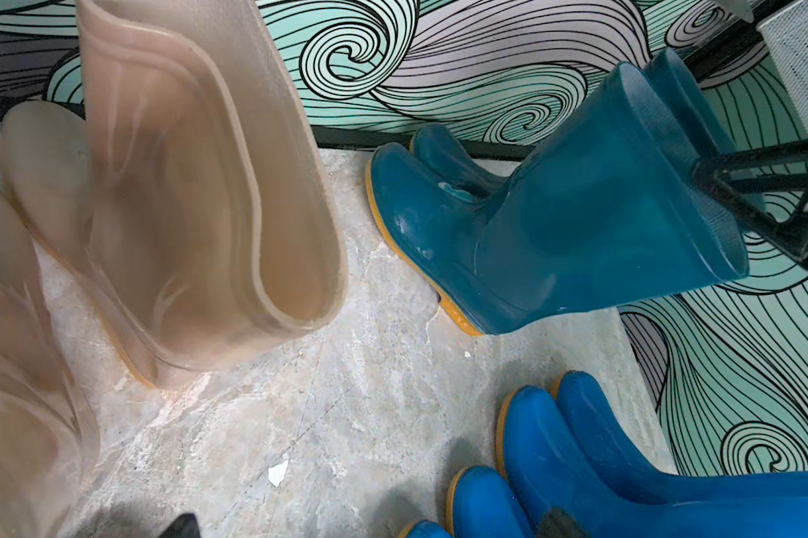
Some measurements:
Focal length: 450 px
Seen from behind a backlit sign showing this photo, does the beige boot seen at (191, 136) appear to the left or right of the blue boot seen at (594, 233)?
right
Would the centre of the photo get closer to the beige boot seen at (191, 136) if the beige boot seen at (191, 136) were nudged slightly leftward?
no
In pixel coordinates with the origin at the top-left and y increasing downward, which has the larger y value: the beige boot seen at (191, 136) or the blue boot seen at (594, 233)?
the blue boot
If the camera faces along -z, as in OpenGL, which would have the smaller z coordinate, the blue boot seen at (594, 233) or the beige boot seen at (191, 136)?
the blue boot
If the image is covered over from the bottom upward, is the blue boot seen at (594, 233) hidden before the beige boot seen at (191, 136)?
yes
